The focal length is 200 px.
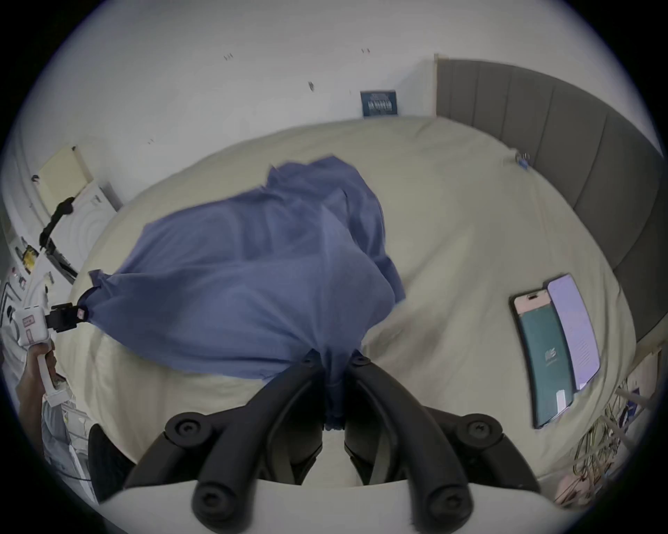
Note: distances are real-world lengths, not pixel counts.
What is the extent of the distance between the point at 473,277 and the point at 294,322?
20.6cm

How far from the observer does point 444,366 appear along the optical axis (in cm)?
15.3

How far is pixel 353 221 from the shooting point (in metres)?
0.254

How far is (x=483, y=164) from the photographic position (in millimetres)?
308

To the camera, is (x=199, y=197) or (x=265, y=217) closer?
(x=265, y=217)

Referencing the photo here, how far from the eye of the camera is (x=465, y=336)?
0.539 feet

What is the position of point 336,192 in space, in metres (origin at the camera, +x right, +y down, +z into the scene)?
(0.004, -0.114, 0.287)

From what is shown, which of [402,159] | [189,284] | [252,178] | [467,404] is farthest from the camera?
[252,178]

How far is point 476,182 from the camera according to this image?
0.281 meters

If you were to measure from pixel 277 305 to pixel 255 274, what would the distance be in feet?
0.176

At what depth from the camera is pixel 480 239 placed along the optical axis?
0.725 ft

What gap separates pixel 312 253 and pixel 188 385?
0.224 metres

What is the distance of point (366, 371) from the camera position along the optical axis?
8.0 cm

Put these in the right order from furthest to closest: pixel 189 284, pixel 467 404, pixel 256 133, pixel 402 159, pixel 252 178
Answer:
pixel 256 133 > pixel 252 178 > pixel 402 159 > pixel 189 284 > pixel 467 404

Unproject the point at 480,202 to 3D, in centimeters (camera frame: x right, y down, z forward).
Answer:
(24.1, -10.7, 25.5)

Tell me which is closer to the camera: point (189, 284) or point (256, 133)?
point (189, 284)

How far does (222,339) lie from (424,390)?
0.210 metres

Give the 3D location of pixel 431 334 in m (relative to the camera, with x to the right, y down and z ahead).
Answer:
(0.096, 0.066, 0.172)

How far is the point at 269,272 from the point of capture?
8.56 inches

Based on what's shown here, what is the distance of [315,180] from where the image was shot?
32.2 centimetres

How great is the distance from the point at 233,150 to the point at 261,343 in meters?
0.848

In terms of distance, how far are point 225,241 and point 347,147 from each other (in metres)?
0.373

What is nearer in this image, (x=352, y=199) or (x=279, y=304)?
(x=279, y=304)
